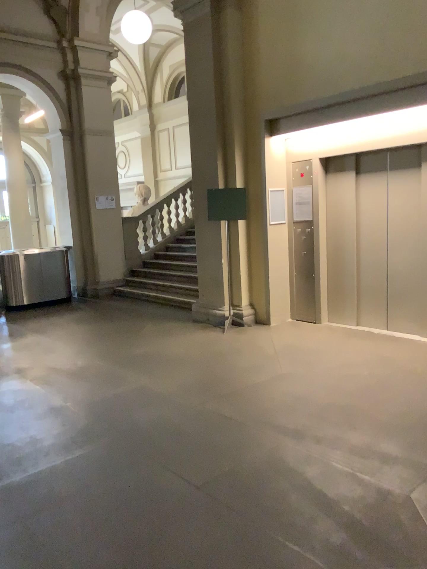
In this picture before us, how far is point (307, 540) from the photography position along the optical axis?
2.16 metres

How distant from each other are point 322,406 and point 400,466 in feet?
3.01

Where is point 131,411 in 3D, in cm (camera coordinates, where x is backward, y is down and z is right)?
(-368, 104, -63)

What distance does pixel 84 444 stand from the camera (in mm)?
3170

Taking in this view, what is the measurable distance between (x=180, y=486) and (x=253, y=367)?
2.06 m

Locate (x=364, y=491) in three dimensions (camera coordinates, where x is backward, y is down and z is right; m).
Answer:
(-2.49, 1.12, 0.80)

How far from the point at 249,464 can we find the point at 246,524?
54 cm

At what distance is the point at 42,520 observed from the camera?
239cm

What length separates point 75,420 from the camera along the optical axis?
11.7 feet

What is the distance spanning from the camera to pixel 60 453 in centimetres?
307

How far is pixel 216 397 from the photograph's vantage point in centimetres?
387

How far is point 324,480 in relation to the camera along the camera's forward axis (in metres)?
2.62

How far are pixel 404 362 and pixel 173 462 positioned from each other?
8.55ft

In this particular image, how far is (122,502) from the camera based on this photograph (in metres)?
2.51

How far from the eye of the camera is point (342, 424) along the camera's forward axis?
3270 mm

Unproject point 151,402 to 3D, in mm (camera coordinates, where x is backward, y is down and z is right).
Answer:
(-3840, 1010, -499)
